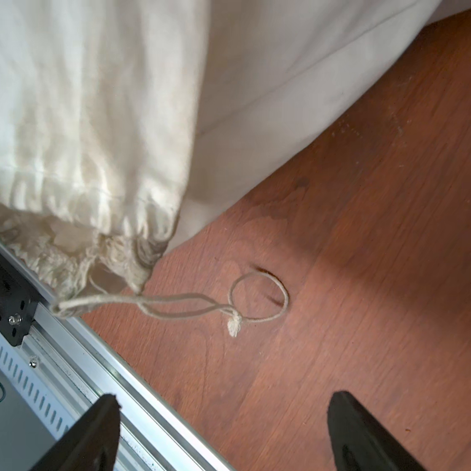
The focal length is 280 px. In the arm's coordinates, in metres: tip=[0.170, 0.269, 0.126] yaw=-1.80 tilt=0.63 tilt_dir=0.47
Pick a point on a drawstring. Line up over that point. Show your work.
Drawstring: pixel (104, 297)
Spot straight below the gripper: (299, 325)
Gap right in the image ≈ -0.037 m
Gap up in the image ≈ 0.036 m
Image right, in the arm's axes = (cos(yaw), sin(yaw)) = (cos(-1.80), sin(-1.80)) = (-0.227, -0.974)
Image up, in the arm's axes = (-sin(yaw), cos(yaw)) = (0.974, -0.227)
Move = gap right · image right + gap up · image up = -0.037 · (-0.227, -0.974) + 0.036 · (0.974, -0.227) = (0.043, 0.028) m
Target = tip + move = (0.170, 0.269) + (0.043, 0.028) = (0.213, 0.297) m
Distance to move = √(0.043² + 0.028²) = 0.051 m
Already lined up (within 0.02 m)? 0.051 ≥ 0.02, so no
